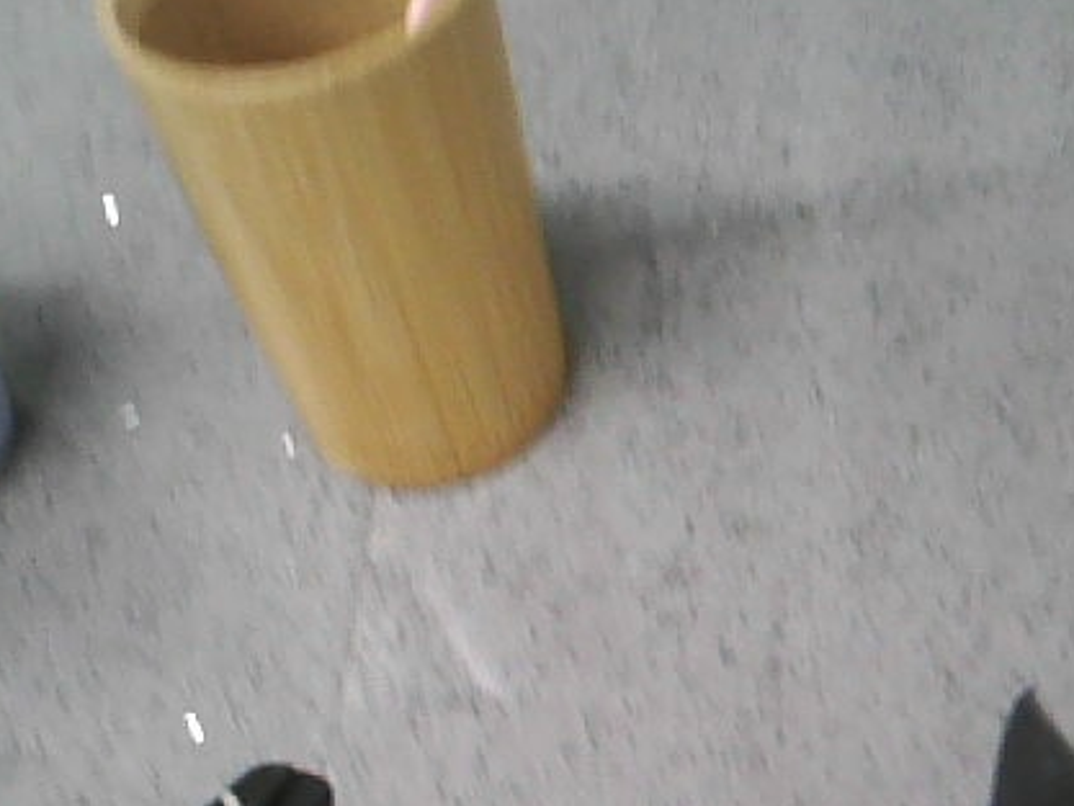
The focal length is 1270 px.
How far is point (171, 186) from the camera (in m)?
0.440
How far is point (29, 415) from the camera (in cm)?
38.7
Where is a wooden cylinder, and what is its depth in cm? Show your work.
Position in the image: (346, 153)
Opposite edges: (198, 219), (524, 153)
Span in the image = sqrt((524 - 198)**2 + (219 - 153)**2) = 333 px
Actual span ~ 7.3 cm
Distance from the camera = focal length * actual span / span in the image = 1270 * 7.3 / 333 = 27.8 cm
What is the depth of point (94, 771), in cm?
31.7
